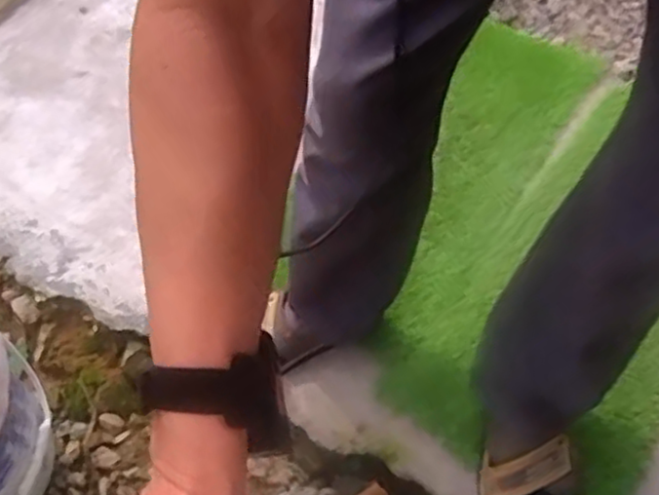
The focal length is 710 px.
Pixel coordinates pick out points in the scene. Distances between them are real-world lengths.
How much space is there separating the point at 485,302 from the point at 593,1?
3.493ft

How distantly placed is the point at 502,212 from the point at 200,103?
94.0cm

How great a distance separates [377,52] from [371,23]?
23 mm

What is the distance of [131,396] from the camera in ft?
3.506

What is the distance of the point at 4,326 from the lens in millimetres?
1117

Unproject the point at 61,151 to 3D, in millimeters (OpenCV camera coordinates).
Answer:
(-493, -178, 1252)

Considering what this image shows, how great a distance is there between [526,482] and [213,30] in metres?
0.736

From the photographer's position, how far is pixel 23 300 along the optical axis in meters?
1.096

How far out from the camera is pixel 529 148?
4.248 feet

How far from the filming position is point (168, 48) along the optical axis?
31.1cm

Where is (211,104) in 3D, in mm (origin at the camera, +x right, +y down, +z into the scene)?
(-54, -64, 320)

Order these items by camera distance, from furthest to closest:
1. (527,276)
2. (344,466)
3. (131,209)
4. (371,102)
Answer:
(131,209) > (344,466) > (527,276) > (371,102)

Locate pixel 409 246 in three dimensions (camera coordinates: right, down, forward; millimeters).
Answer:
(93, 0, 886)

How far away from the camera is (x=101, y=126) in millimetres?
1280

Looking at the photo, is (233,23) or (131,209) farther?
(131,209)

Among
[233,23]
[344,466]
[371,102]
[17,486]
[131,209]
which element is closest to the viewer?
[233,23]

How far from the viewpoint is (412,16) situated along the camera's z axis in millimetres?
597

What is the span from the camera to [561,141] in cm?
131.7

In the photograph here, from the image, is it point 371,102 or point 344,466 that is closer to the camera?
point 371,102

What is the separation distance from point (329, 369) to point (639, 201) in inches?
18.60

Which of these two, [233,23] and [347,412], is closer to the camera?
[233,23]

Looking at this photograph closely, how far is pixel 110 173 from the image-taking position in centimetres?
121.8

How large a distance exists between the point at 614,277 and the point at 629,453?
0.402 metres
